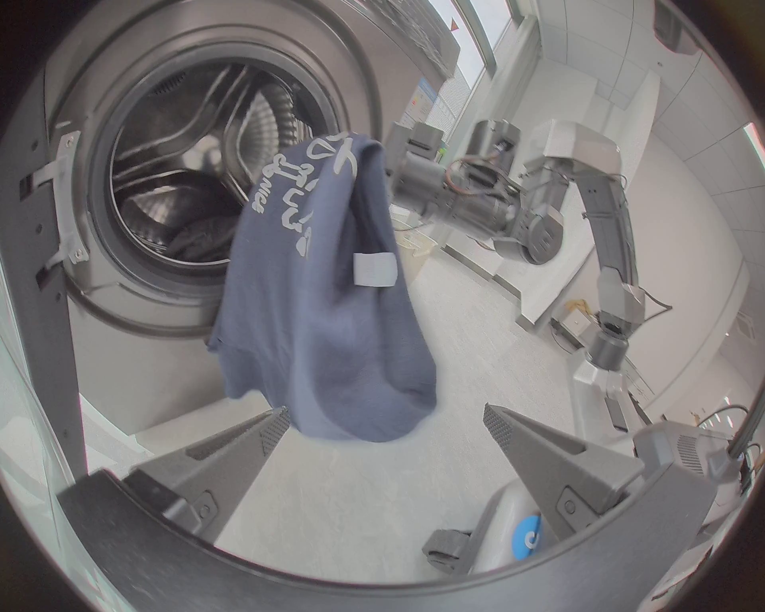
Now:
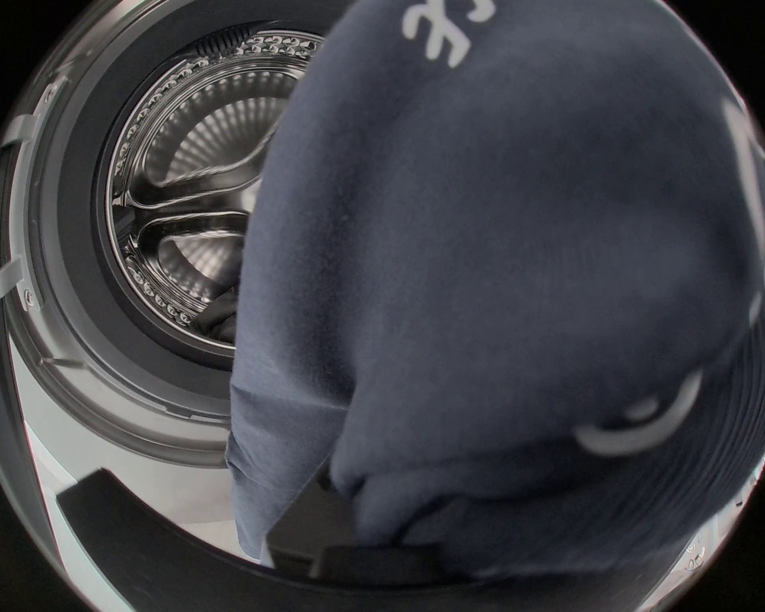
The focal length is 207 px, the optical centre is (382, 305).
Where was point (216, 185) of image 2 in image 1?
[161, 152]
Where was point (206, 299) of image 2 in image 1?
[160, 242]
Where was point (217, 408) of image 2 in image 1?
[189, 296]
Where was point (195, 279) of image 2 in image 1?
[149, 228]
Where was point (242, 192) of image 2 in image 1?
[182, 155]
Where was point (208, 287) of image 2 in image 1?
[161, 232]
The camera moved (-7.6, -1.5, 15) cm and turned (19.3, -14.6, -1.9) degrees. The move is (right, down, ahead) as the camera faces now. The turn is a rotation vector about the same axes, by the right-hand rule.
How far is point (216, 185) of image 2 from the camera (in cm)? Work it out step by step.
Same point in image 1: (161, 152)
Lens distortion: too large to triangulate
Depth by eye: about 24.0 cm
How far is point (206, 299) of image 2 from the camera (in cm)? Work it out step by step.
Same point in image 1: (160, 242)
Lens distortion: too large to triangulate
Depth by eye: about 33.1 cm
